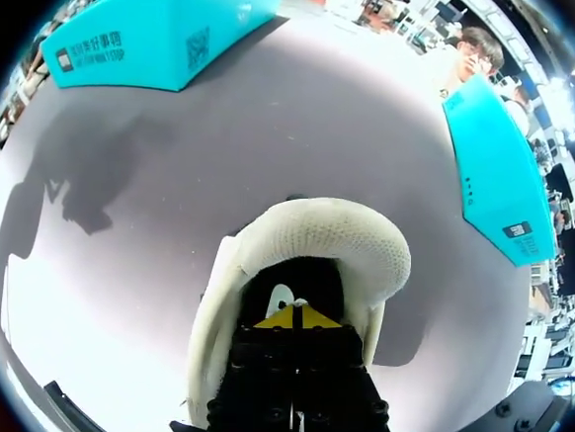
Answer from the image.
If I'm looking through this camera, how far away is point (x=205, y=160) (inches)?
6.5 in.
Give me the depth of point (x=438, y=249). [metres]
0.200 m.
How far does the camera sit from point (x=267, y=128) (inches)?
7.4 in.
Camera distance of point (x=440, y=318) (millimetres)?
176 mm.
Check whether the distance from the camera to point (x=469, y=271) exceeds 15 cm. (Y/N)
Y.
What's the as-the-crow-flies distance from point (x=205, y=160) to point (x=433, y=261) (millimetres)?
259 mm.
